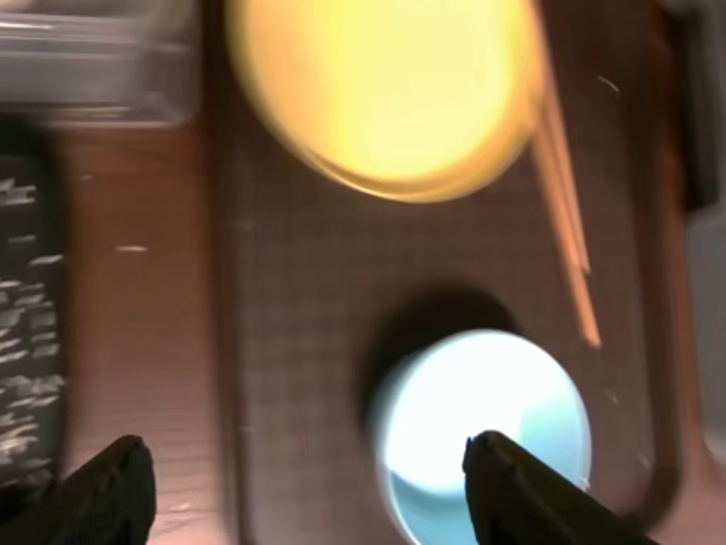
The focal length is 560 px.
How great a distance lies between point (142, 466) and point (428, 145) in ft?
0.93

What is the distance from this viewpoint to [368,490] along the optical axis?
315 millimetres

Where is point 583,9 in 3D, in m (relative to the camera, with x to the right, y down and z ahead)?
(0.149, -0.180, 0.395)

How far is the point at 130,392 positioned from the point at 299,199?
13.5 centimetres

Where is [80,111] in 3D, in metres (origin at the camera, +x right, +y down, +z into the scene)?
(-0.142, -0.081, 0.265)

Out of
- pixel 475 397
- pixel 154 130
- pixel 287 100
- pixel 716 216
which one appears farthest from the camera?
pixel 716 216

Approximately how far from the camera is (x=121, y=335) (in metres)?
0.27

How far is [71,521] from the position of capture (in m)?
0.07

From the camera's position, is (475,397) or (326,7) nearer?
(326,7)

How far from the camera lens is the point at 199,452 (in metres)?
0.28

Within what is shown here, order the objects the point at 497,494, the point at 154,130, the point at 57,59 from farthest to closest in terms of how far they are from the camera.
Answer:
the point at 154,130 → the point at 57,59 → the point at 497,494

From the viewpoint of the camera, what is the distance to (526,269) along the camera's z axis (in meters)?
0.36

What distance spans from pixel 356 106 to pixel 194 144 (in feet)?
0.32

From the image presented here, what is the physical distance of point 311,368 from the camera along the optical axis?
0.31m

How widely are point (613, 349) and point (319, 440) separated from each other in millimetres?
207

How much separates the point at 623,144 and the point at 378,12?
0.19 meters

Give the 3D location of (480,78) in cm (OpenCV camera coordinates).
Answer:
(7.2, -12.0, 35.4)

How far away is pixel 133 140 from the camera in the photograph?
0.912ft

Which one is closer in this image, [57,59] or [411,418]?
[57,59]

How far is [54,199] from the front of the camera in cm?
26.1

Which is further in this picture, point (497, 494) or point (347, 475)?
point (347, 475)

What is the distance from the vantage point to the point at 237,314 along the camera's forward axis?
29.2cm

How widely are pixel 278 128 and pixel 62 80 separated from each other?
0.11 meters
